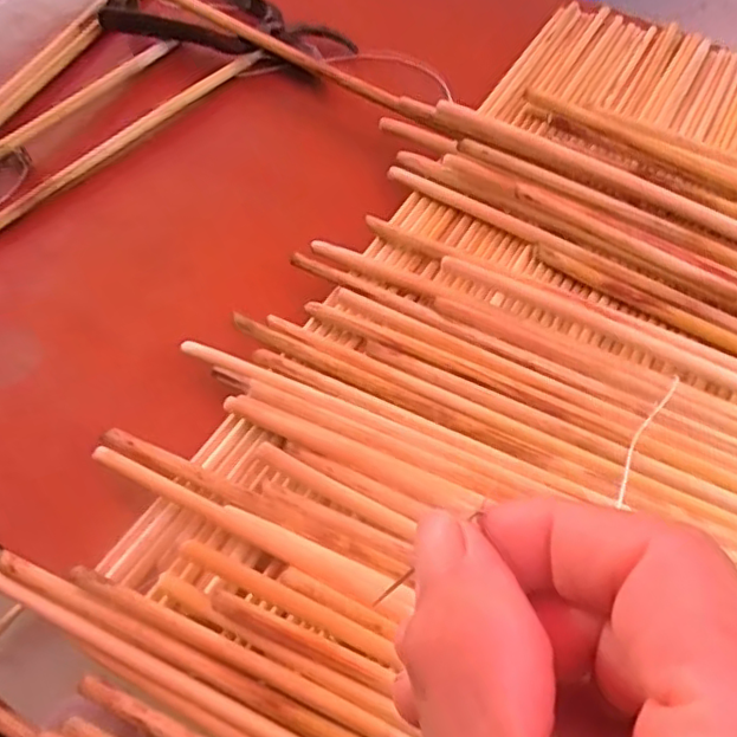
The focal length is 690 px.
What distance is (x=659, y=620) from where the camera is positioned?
0.11 meters

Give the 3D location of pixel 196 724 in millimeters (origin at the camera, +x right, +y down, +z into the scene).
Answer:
(-69, 144, 275)

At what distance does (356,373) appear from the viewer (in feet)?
1.19

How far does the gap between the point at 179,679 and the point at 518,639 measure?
0.21m

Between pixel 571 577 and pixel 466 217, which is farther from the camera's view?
pixel 466 217

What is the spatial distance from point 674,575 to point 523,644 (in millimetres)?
27

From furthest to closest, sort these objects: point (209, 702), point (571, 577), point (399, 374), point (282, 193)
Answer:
1. point (282, 193)
2. point (399, 374)
3. point (209, 702)
4. point (571, 577)

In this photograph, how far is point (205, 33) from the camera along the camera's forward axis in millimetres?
547

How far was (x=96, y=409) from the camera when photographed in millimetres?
375

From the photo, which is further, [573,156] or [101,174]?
[101,174]

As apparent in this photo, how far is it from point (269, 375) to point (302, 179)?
179mm

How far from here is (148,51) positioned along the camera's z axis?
1.773 ft

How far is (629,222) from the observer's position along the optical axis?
1.314ft

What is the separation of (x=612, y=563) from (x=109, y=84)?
20.99 inches

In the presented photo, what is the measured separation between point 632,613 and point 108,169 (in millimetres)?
466

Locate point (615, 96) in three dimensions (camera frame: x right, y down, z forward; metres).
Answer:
(0.179, -0.196, 0.507)

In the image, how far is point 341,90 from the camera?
0.52 m

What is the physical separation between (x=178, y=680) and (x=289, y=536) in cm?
7.4

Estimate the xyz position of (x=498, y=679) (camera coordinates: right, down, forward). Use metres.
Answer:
(0.021, 0.050, 0.110)

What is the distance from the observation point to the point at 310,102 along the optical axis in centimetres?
52.7

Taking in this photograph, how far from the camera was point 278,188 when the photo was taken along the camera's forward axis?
1.562 ft

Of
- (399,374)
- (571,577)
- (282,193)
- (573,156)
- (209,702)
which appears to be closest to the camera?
(571,577)

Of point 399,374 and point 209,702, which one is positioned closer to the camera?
point 209,702
